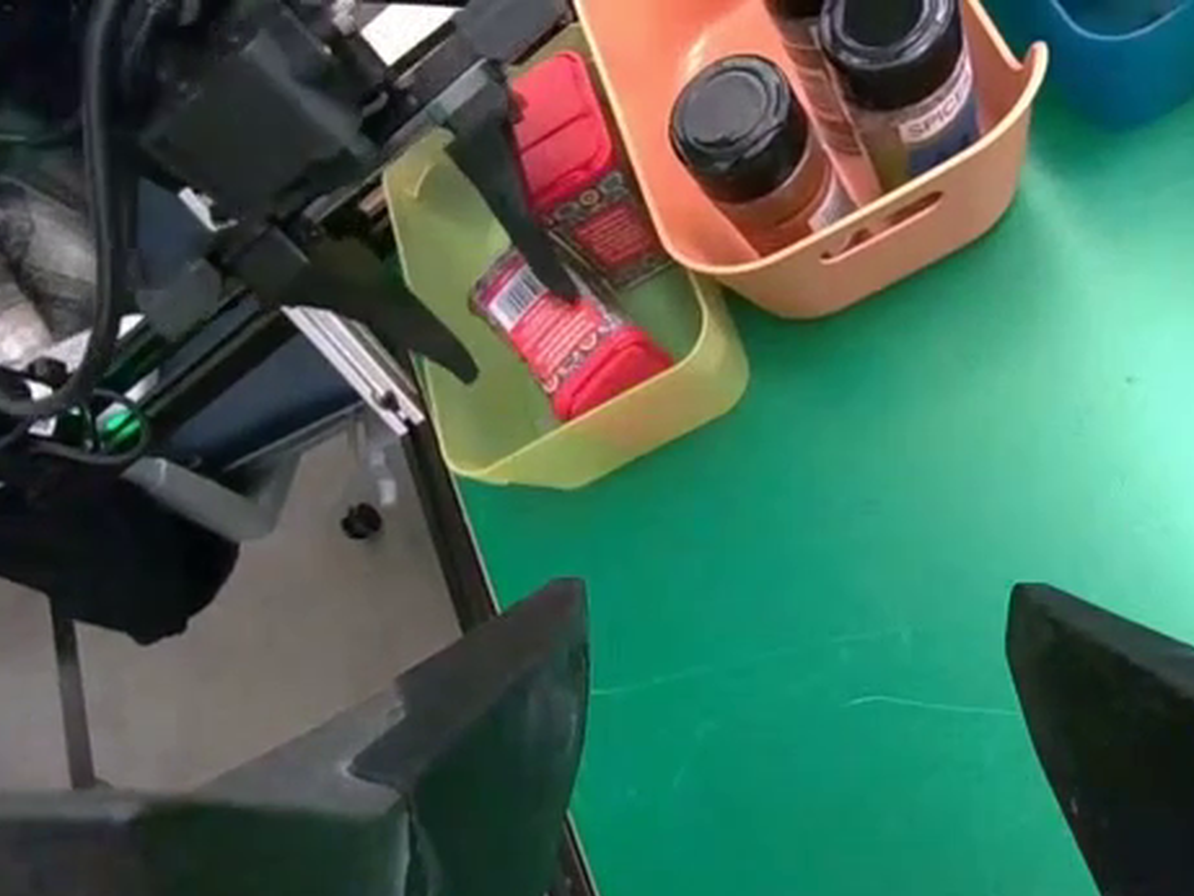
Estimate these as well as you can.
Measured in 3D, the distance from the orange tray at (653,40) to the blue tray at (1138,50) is 21.7cm.
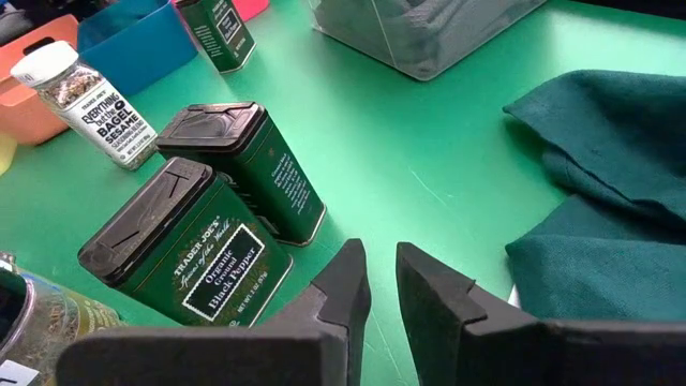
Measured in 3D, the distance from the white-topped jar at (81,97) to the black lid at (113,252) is 22.3cm.
